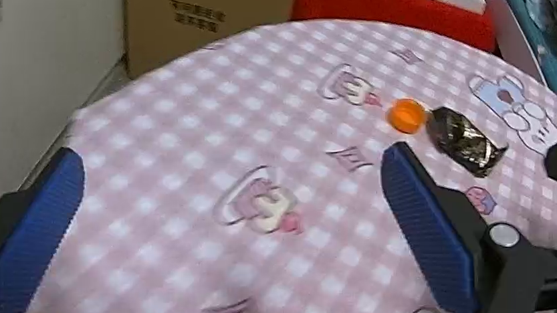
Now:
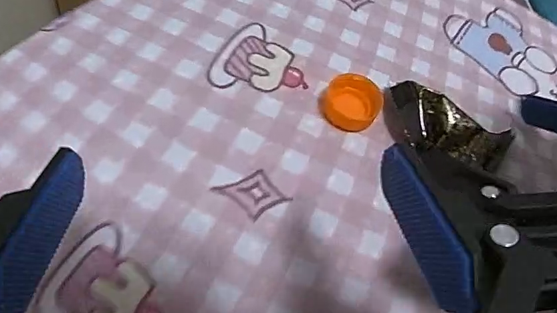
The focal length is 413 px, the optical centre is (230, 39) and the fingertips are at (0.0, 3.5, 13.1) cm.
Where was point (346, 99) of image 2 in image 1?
[404, 114]
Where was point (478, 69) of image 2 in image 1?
[488, 109]
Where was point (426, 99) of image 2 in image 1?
[453, 118]
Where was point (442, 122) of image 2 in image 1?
[461, 131]
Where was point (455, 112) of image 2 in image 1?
[471, 127]
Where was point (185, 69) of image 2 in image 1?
[306, 85]
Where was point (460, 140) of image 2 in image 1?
[471, 143]
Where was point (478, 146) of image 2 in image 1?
[482, 150]
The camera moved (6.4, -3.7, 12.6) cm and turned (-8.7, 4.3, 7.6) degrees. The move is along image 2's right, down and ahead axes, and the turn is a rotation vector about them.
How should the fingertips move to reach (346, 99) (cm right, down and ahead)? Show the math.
In image 1: (404, 114)
Lens distortion: noticeable, but triangulation still works here
Without the rotation = (404, 114) rotated by (8.7, -4.3, -7.6) degrees = (371, 29)
Parallax in y = 29 - 99 = -70 px
Pixels from centre = 29 - 39 = -10 px
Depth = (focal length · move down - pixels from centre · move ahead) / parallax = (413 · (-3.7) - (-10) · 12.6) / (-70) = (-1528.1 - (-126)) / (-70) = -1402.1 / (-70) = 20.0 cm
Right of the camera ≈ 5.8 cm
Down from the camera ≈ 3.0 cm
Offset = (right, down, depth) - fingertips = (5.8, 3.0, 20.0) - (0.0, 3.5, 13.1) = (5.8, -0.5, 6.9) cm
Is that point where the fingertips would close? no
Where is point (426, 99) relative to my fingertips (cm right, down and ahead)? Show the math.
In image 1: (453, 118)
Lens distortion: noticeable, but triangulation still works here
Without the rotation = (453, 118) rotated by (8.7, -4.3, -7.6) degrees = (416, 26)
Parallax in y = 26 - 99 = -73 px
Pixels from centre = 26 - 39 = -13 px
Depth = (focal length · move down - pixels from centre · move ahead) / parallax = (413 · (-3.7) - (-13) · 12.6) / (-73) = (-1528.1 - (-163.8)) / (-73) = -1364.3 / (-73) = 18.7 cm
Right of the camera ≈ 9.6 cm
Down from the camera ≈ 3.0 cm
Offset = (right, down, depth) - fingertips = (9.6, 3.0, 18.7) - (0.0, 3.5, 13.1) = (9.6, -0.5, 5.6) cm
Is that point where the fingertips would close? no
